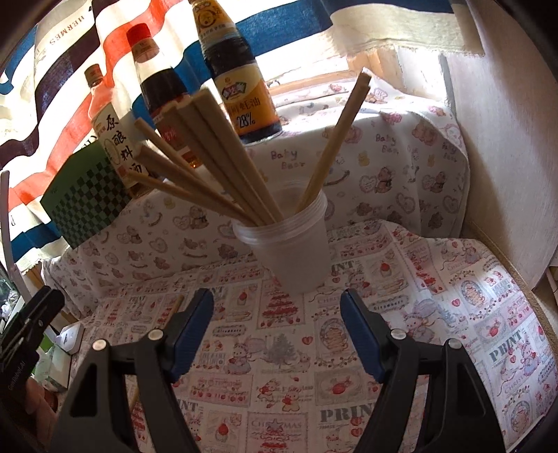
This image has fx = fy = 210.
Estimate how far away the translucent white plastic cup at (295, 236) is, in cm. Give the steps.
Actual span ≈ 8.0 cm
Opposite edges: (263, 264), (325, 210)
Span in the image = √((325 - 263)² + (264 - 210)²) = 82 px
Distance from the camera = focal length · actual span / span in the image = 210 · 8.0 / 82 = 20.5 cm
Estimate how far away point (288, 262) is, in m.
0.204
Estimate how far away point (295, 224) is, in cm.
17.5
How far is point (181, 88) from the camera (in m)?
0.215
